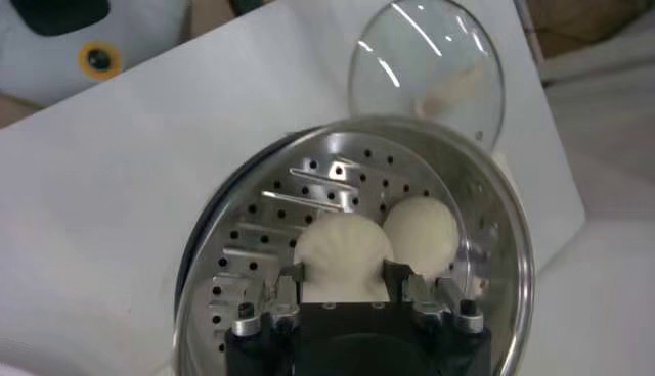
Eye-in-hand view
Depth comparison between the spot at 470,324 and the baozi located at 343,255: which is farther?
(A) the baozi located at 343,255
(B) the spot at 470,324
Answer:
A
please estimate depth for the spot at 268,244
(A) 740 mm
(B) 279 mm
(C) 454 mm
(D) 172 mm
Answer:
B
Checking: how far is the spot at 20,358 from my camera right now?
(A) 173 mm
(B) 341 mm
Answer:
B
